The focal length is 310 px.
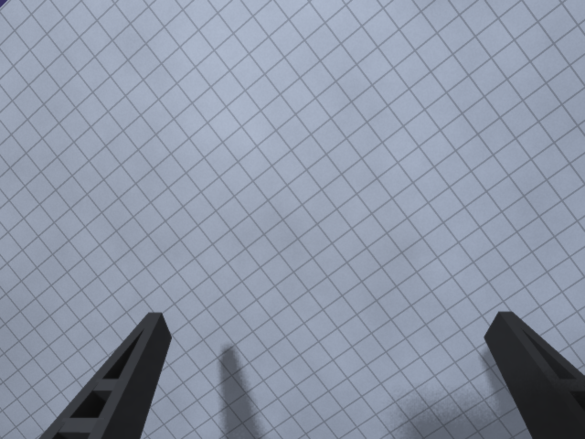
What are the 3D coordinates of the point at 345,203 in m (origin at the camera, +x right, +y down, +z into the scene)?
(0.023, -0.007, 0.135)

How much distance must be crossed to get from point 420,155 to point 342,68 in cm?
4.8

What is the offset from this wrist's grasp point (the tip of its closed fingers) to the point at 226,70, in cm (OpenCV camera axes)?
(-4.0, -9.8, 2.8)

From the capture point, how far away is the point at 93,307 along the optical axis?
14.7 centimetres

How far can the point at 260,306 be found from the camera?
0.142 metres

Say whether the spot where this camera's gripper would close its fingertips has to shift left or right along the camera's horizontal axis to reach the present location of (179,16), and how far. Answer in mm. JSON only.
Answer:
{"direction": "left", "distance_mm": 59}

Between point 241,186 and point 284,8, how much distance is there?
2.95 inches

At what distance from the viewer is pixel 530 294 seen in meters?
0.133

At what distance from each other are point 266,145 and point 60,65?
0.098m

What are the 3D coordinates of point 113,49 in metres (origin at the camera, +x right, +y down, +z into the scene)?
(-0.077, -0.073, 0.136)

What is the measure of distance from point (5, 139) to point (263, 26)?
0.416 feet

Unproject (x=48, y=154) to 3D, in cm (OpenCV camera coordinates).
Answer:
(-11.0, -3.0, 14.2)

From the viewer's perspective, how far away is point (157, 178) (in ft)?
0.458

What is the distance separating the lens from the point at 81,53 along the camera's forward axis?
0.137 metres

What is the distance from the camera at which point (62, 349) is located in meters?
0.151

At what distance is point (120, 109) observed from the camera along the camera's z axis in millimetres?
138

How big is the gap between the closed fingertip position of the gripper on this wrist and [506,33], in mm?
132

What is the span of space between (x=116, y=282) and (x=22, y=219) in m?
0.053

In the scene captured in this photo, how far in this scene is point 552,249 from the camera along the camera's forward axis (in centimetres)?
13.0

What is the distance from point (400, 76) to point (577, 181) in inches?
3.27

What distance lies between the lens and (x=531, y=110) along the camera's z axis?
12.6 centimetres
